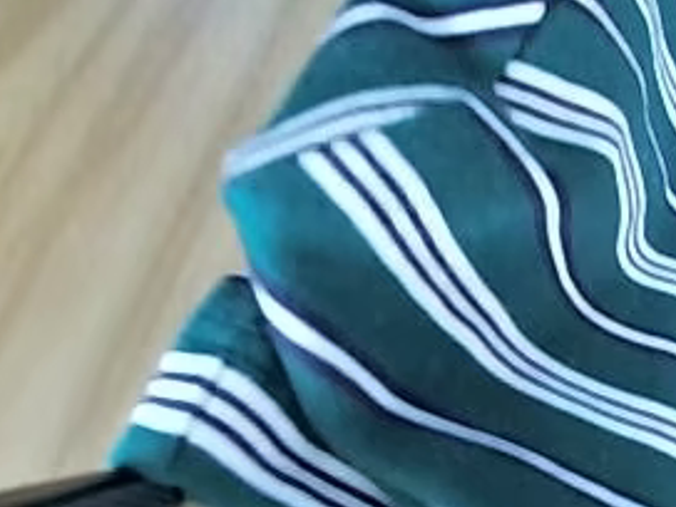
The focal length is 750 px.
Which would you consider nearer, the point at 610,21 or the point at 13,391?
the point at 13,391

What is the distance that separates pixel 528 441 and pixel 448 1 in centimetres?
7.3

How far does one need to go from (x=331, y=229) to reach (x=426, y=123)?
2.3cm

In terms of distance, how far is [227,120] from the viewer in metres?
0.13

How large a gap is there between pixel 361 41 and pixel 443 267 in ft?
0.12

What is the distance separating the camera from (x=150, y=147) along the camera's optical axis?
127mm

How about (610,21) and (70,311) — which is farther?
(610,21)

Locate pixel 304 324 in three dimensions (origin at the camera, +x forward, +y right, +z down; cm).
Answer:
(10.5, -0.5, 1.0)

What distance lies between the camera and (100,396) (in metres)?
0.10

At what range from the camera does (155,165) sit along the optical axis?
125 mm

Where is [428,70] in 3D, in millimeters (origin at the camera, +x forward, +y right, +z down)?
(126, 15, -28)

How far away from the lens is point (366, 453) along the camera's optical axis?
0.10 meters

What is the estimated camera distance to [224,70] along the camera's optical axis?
0.457 feet

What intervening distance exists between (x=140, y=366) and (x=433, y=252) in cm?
4.4

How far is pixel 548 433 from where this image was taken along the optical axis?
0.11m

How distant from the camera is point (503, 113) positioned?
13.1 centimetres

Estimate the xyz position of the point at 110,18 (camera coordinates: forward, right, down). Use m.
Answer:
(0.139, -0.034, -0.035)

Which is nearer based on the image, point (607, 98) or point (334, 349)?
point (334, 349)

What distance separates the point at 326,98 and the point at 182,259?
31mm

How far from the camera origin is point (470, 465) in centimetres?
10.5

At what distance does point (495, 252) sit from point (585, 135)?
1.38 inches
